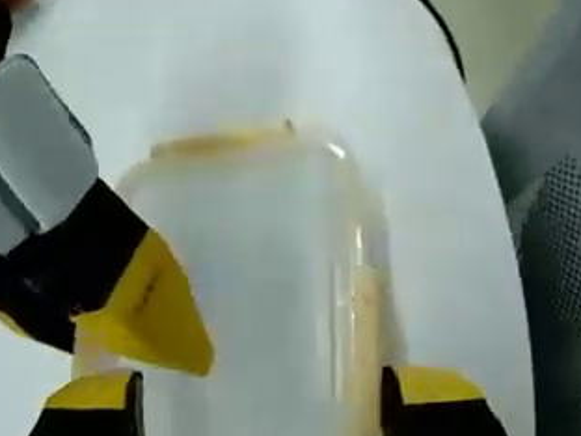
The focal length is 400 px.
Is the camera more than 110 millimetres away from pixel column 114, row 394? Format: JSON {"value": false}
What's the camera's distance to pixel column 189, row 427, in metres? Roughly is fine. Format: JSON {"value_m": 0.19}
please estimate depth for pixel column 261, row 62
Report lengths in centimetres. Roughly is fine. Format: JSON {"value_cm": 27}
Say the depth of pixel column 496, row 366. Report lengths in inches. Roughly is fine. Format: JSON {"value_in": 6}
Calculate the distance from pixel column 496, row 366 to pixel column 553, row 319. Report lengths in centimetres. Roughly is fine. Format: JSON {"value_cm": 4}
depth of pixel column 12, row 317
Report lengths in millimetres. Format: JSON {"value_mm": 111}
